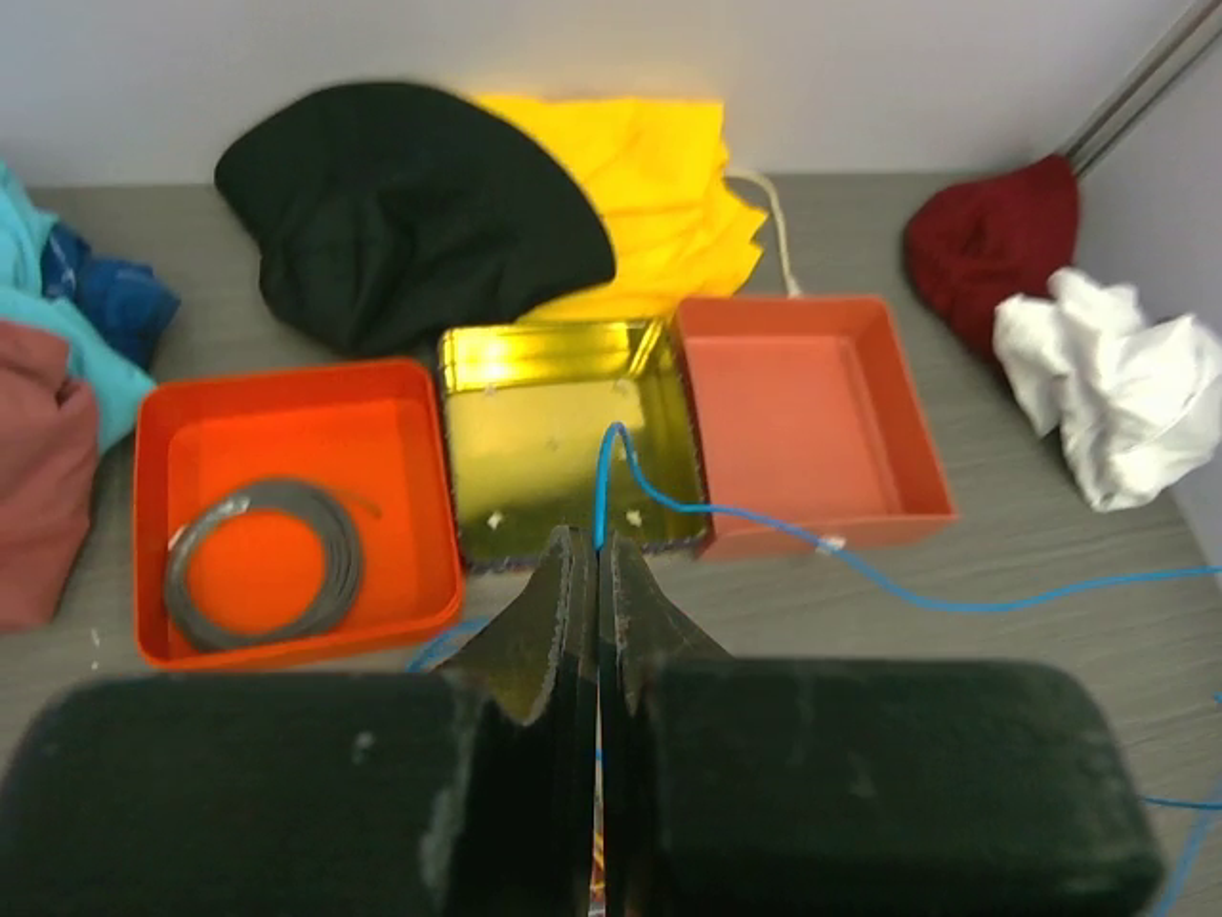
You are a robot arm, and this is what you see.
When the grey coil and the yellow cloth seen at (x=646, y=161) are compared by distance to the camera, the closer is the grey coil.
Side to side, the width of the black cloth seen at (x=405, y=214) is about 0.229 m.
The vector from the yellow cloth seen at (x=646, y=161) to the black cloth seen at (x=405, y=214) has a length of 0.196 m.
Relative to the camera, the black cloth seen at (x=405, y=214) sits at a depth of 0.544 m.
